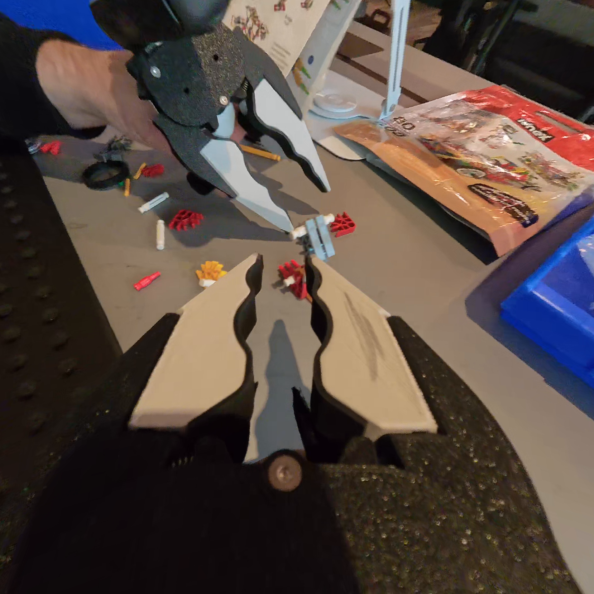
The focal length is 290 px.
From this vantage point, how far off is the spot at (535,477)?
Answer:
Approx. 18.5 cm
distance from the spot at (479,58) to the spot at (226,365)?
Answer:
Approx. 161.1 cm
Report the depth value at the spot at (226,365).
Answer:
Approx. 7.7 cm
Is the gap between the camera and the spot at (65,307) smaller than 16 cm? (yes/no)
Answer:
No
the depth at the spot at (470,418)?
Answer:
Approx. 6.7 cm
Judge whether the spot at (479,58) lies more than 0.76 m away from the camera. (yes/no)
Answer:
Yes
